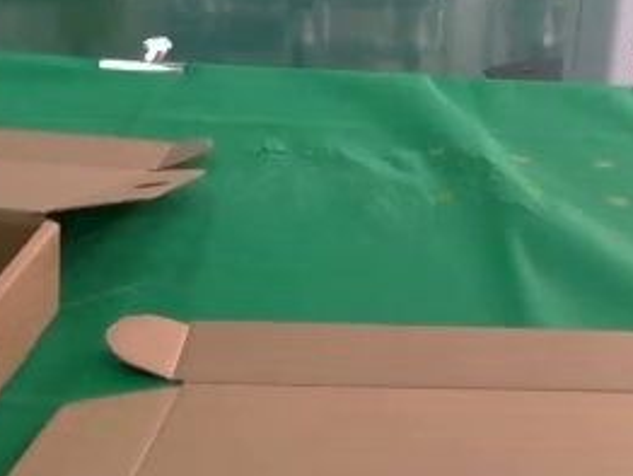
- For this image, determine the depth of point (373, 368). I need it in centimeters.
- 44.7 cm.
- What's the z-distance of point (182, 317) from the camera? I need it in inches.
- 19.5 in.
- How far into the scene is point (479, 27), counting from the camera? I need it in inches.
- 129.7 in.
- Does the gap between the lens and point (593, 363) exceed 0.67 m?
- No.
